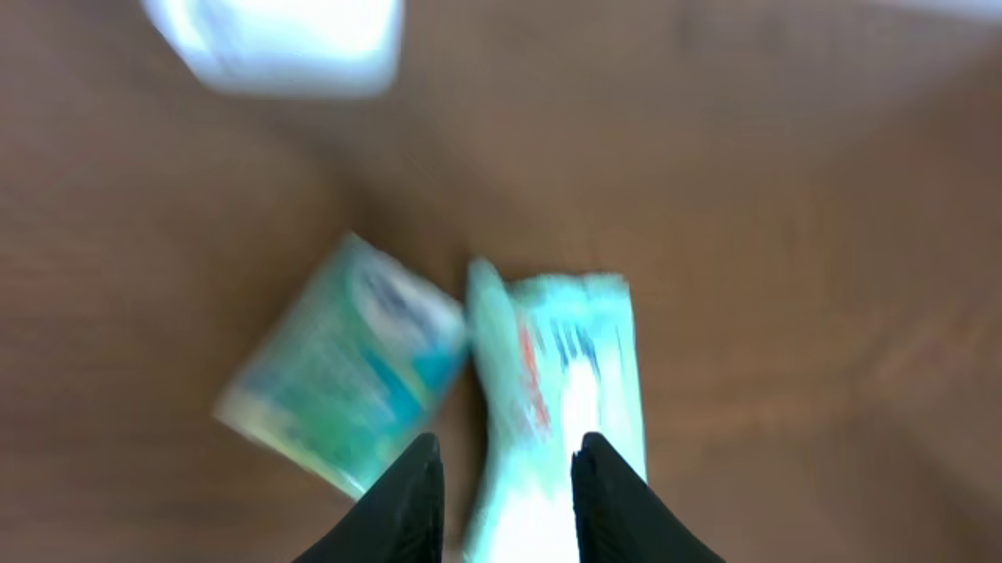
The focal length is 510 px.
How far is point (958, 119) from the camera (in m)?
0.43
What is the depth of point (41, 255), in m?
0.17
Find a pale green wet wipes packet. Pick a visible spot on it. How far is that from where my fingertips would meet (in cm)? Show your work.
Where the fingertips would meet: at (500, 462), depth ≈ 9.5 cm
Pale green wet wipes packet: at (335, 393), depth ≈ 16.1 cm
Forward = object depth − fingertip depth = 16.1 − 9.5 = 6.6 cm
Right of the fingertips ≈ -5.3 cm
Down from the fingertips ≈ 0.2 cm
Total distance = √(forward² + right² + down²) = √(6.6² + (-5.3)² + 0.2²) = 8.5 cm
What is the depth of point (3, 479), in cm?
15.1
